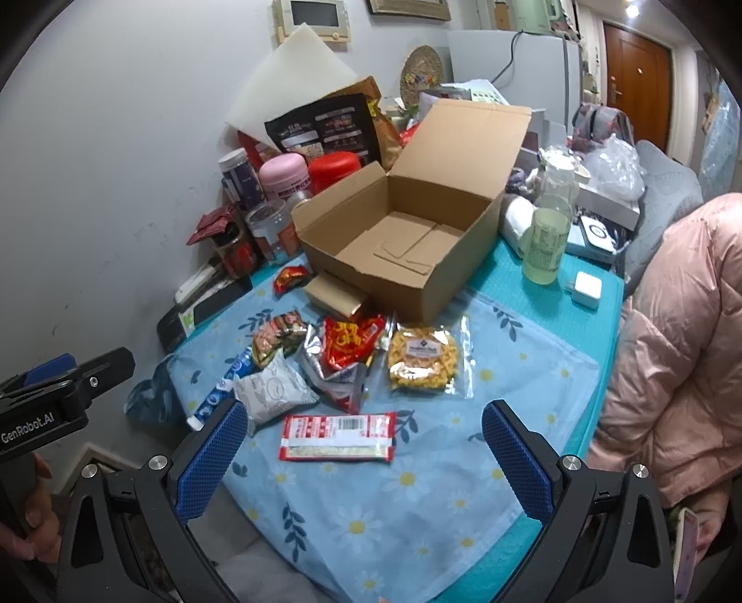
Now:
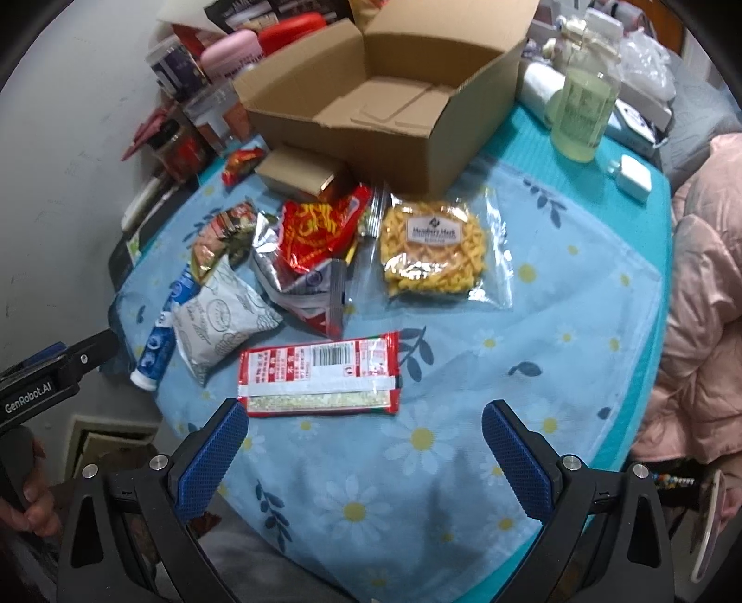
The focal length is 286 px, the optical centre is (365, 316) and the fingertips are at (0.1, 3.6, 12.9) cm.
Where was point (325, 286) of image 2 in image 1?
[352, 379]
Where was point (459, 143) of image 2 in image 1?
[449, 282]
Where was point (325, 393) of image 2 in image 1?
[345, 446]
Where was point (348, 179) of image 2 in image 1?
[370, 305]
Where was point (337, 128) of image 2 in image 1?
[366, 274]
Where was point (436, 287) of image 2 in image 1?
[422, 384]
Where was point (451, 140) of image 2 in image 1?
[442, 282]
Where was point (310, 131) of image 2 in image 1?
[347, 271]
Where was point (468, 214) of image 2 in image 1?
[448, 336]
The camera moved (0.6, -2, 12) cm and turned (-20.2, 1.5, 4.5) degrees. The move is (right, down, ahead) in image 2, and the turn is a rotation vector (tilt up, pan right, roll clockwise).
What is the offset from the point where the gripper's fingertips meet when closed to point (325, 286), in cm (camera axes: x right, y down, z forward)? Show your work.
In image 1: (352, 379)
Lens distortion: small
With the camera's turn undone = (352, 379) rotated by (20.2, -1.5, -4.5) degrees = (346, 278)
Parallax in x = 346 − 325 = 21 px
Pixels from centre = 346 − 365 = -19 px
Depth = (focal length × move right − pixels from centre × move ahead) ÷ parallax = (286 × 0.6 − (-19) × 12) ÷ 21 = (171.6 − (-228)) ÷ 21 = 399.6 ÷ 21 = 19.0 cm
Right of the camera = (x − centre x) × depth ÷ focal length = (325 − 365) × 19.0 ÷ 286 = -2.7 cm
Down from the camera = (y − centre y) × depth ÷ focal length = (286 − 316) × 19.0 ÷ 286 = -2.0 cm
From the fingertips = (right, down, depth) − fingertips = (-2.7, -2.0, 19.0) − (0.1, 3.6, 12.9) = (-2.8, -5.6, 6.1) cm
Between the fingers? no
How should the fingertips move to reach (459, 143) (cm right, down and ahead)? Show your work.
In image 1: (449, 282)
Lens distortion: too large to triangulate
Depth by eye ≈ 19.7 cm
Right of the camera ≈ 7.9 cm
Down from the camera ≈ -14.3 cm
From the fingertips = (right, down, depth) − fingertips = (7.9, -14.3, 19.7) − (0.1, 3.6, 12.9) = (7.8, -17.9, 6.8) cm
Between the fingers? no
